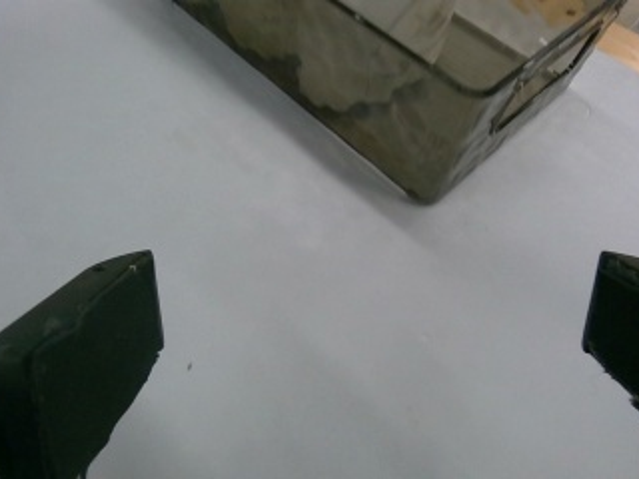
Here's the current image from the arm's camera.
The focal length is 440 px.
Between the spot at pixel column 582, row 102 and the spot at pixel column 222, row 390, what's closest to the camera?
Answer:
the spot at pixel column 222, row 390
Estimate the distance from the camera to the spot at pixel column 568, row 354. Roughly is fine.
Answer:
19 centimeters
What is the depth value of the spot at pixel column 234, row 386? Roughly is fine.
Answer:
18 centimeters
